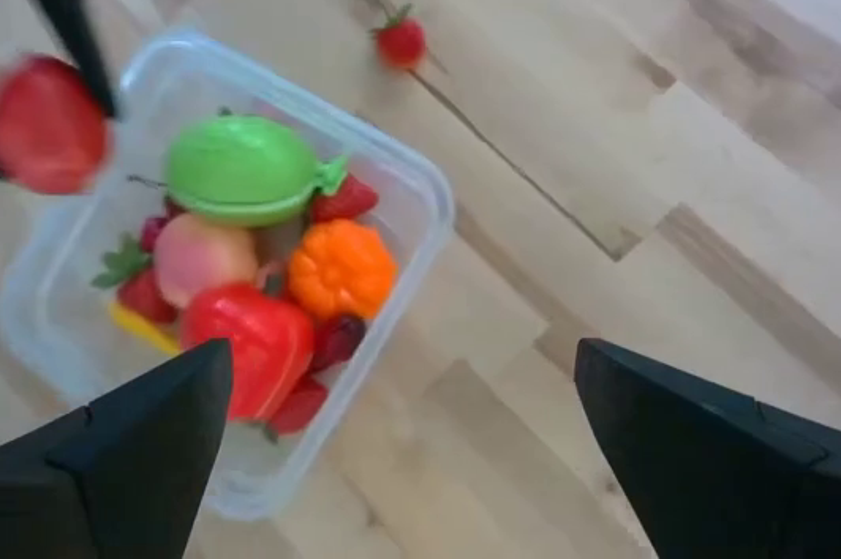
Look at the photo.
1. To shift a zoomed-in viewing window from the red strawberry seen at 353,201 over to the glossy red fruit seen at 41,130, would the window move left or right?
left
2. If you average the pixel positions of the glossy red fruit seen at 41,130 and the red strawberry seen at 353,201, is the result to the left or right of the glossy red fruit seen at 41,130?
right
